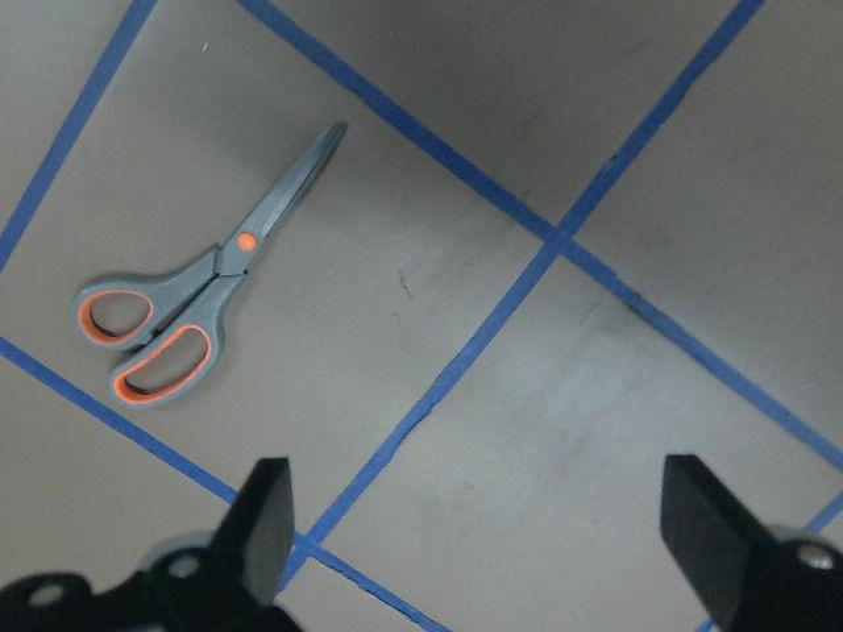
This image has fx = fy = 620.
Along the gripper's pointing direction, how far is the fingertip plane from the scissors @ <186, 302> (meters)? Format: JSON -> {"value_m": 0.175}
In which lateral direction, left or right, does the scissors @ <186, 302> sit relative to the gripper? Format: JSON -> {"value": "left"}
